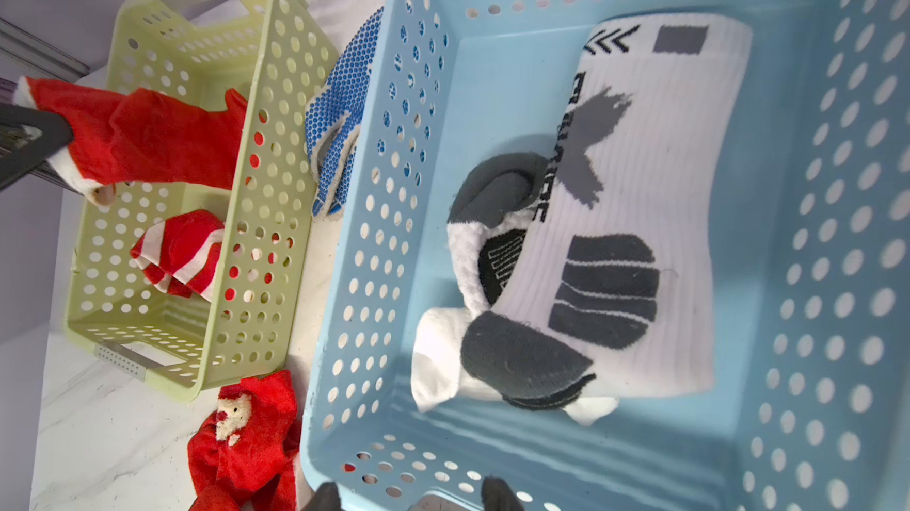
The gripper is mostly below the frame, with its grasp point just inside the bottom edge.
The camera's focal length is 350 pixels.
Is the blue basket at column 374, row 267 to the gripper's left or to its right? Left.
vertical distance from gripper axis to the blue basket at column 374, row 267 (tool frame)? Up: 10 mm.
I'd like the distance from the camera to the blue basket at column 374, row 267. Approximately 213 mm.
